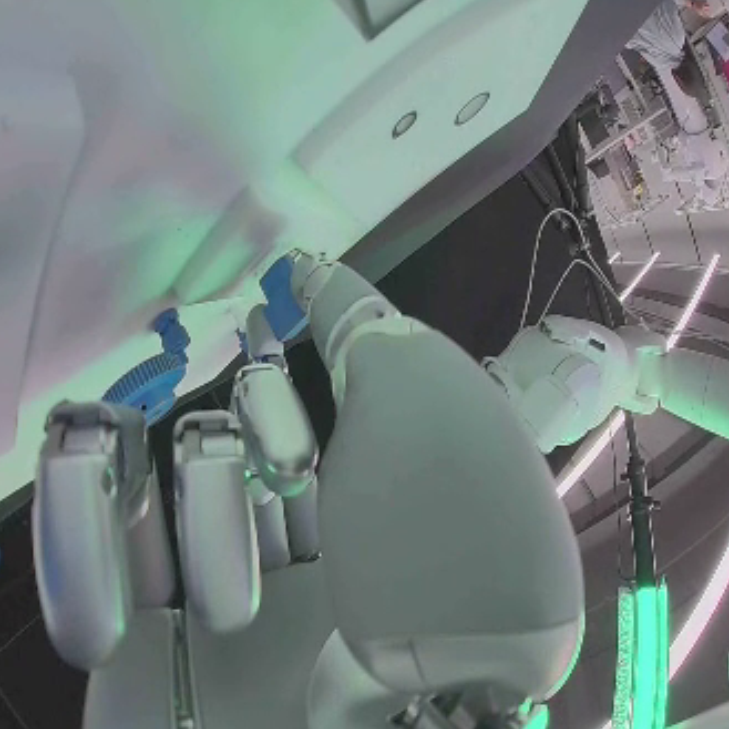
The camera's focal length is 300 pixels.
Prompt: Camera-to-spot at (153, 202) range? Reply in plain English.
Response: Approximately 2.6 in.

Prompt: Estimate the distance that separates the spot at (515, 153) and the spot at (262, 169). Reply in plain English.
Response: Around 15.9 in.

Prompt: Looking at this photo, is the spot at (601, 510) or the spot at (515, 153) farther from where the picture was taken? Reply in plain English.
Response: I think the spot at (601, 510).

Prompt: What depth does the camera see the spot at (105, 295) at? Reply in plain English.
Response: The spot at (105, 295) sits about 3.0 in away.

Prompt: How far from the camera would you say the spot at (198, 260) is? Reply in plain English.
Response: The depth is 4.1 in.

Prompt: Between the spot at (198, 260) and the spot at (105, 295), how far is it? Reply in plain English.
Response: I'd say 1.5 in.

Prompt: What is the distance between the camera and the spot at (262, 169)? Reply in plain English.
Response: It's roughly 3.6 in from the lens.

